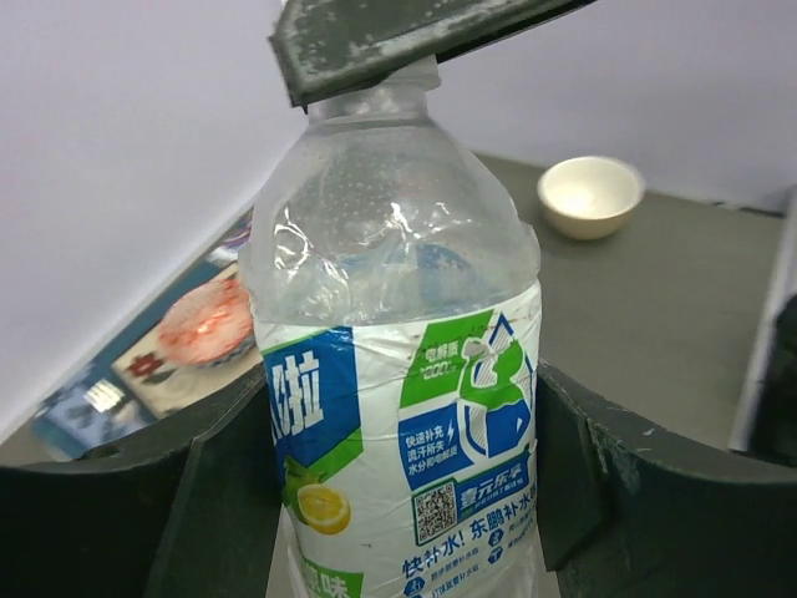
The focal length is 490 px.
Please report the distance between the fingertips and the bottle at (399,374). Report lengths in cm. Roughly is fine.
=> ~6 cm.
